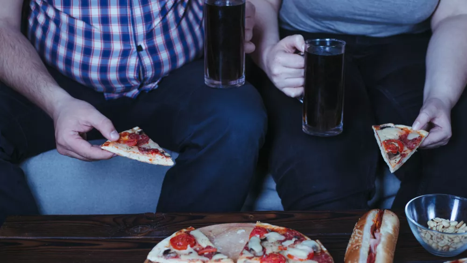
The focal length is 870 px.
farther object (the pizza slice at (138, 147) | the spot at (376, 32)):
The spot at (376, 32).
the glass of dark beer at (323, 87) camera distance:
1.50 metres.
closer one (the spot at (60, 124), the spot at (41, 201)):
The spot at (60, 124).
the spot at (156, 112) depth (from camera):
1.74 metres.
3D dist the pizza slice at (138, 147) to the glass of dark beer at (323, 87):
0.35 metres.
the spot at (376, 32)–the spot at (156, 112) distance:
0.51 metres.
